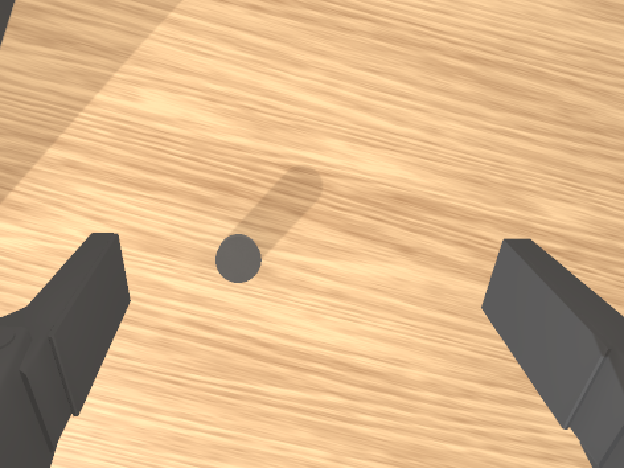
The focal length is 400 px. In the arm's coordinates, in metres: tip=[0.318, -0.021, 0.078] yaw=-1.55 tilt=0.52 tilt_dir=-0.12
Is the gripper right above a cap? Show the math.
Cap: pixel (238, 258)
Spot straight below the gripper: (266, 238)
Offset right in the picture ≈ -0.016 m
Offset up in the picture ≈ -0.009 m
Picture right, in the arm's axes = (cos(yaw), sin(yaw)) = (cos(-1.55), sin(-1.55)) = (0.021, -1.000)
Picture up, in the arm's axes = (-sin(yaw), cos(yaw)) = (1.000, 0.021)
Move = offset right × picture right + offset up × picture up = -0.016 × (0.021, -1.000) + (-0.009) × (1.000, 0.021) = (-0.009, 0.016) m
New position = tip + move = (0.318, -0.021) + (-0.009, 0.016) = (0.309, -0.005) m
Distance to move = √((-0.009)² + 0.016²) = 0.018 m
Lined up (within 0.02 m)? 0.018 < 0.02, so yes
